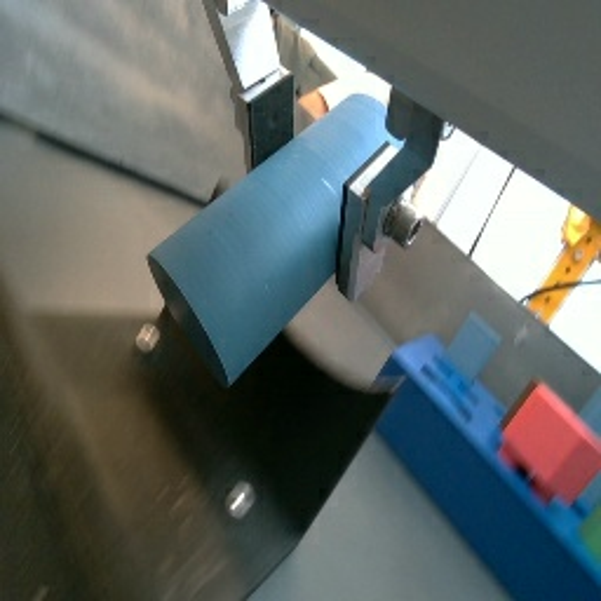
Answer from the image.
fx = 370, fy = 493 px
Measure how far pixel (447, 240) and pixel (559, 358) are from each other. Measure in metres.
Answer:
About 0.189 m
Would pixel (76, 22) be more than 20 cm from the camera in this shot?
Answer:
Yes
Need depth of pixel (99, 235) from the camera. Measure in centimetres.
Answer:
About 24.2 cm
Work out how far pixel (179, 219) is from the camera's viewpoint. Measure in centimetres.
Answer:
About 35.4 cm
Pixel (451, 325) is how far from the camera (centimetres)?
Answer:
About 54.1 cm
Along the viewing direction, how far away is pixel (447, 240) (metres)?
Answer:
About 0.559 m
